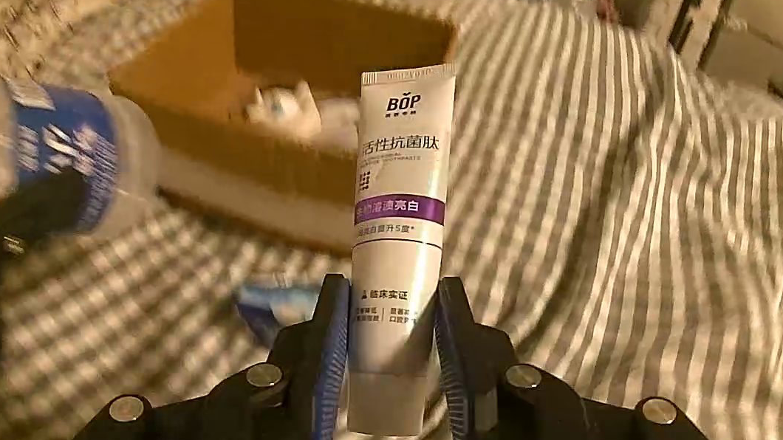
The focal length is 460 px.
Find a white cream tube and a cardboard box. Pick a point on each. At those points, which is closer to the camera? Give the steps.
White cream tube: at (406, 107), depth ≈ 13.1 cm
Cardboard box: at (250, 34), depth ≈ 42.1 cm
Comparison: 13.1 < 42.1
Closer to the camera: white cream tube
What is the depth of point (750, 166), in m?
0.343
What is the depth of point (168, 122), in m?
0.264
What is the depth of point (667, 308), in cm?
25.9
